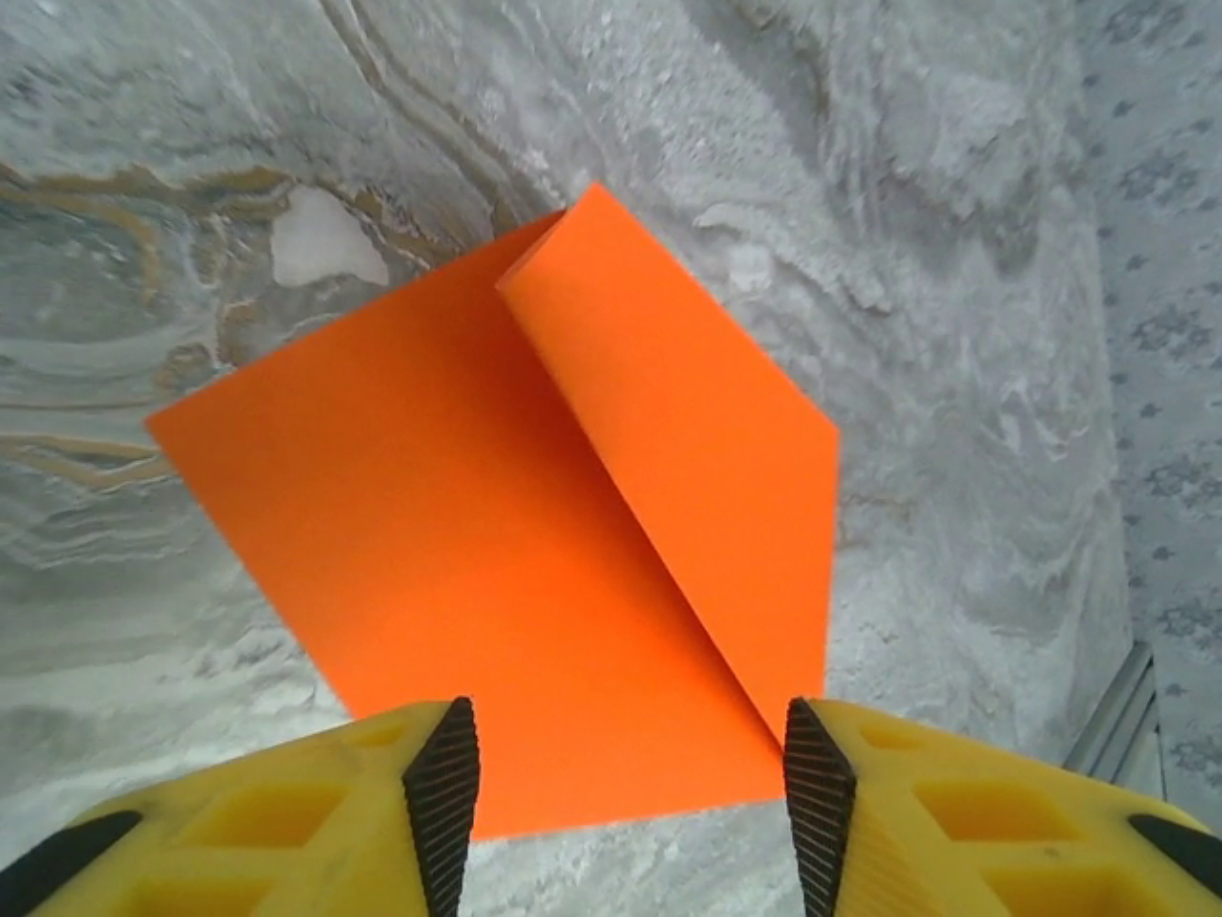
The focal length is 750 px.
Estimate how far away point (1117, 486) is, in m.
0.555
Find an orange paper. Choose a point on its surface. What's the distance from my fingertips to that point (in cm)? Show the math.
Where the fingertips would meet: pixel (630, 741), depth ≈ 9.3 cm
Orange paper: pixel (461, 554), depth ≈ 14.4 cm
Ahead = object depth - fingertip depth = 14.4 - 9.3 = 5.1 cm
Right of the fingertips ≈ -3.2 cm
Down from the fingertips ≈ -1.7 cm
Total distance = sqrt(ahead^2 + right^2 + down^2) = sqrt(5.1^2 + (-3.2)^2 + (-1.7)^2) = 6.3 cm
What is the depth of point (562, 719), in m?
0.165
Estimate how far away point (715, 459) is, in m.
0.139
